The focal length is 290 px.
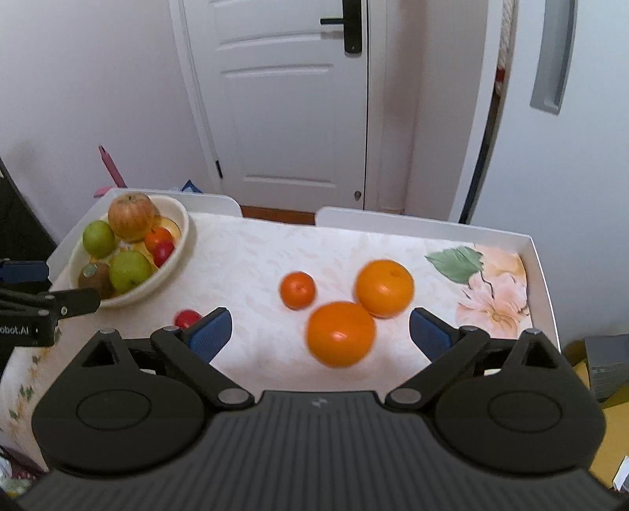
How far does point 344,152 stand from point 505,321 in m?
1.095

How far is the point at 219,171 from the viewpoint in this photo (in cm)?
148.1

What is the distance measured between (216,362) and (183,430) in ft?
0.771

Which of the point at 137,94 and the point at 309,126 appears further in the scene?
the point at 309,126

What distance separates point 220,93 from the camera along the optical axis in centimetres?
114.7

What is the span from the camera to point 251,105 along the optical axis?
3.830 feet

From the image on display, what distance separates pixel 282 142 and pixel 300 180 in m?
0.215

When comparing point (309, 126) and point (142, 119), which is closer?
point (142, 119)

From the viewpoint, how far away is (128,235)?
342 mm

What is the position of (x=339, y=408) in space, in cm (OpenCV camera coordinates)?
(0.4, 3.4, 5.3)

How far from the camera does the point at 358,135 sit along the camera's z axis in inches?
45.91

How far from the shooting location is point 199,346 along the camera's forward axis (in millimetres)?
96

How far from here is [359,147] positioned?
1.208 m

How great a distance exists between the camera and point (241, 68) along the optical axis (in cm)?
104.5

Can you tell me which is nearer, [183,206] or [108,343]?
[108,343]

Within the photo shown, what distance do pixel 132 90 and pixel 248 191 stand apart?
83.1cm

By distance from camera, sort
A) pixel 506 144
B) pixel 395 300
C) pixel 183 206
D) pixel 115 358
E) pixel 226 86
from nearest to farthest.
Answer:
pixel 115 358
pixel 395 300
pixel 506 144
pixel 183 206
pixel 226 86

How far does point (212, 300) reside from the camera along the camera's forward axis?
0.304 meters

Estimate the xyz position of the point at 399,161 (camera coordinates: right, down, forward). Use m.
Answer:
(0.353, -0.349, 1.205)

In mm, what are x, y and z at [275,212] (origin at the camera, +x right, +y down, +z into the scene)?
(-229, -164, 1585)

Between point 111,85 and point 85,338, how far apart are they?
92.9cm

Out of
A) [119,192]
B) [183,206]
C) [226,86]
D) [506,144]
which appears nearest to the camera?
[506,144]

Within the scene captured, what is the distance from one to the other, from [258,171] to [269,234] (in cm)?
114.4
